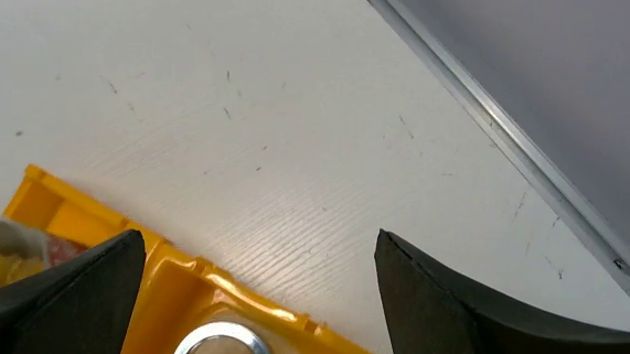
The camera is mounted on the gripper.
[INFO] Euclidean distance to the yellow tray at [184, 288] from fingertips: 22.9 centimeters.
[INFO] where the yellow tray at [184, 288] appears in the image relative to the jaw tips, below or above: Below.
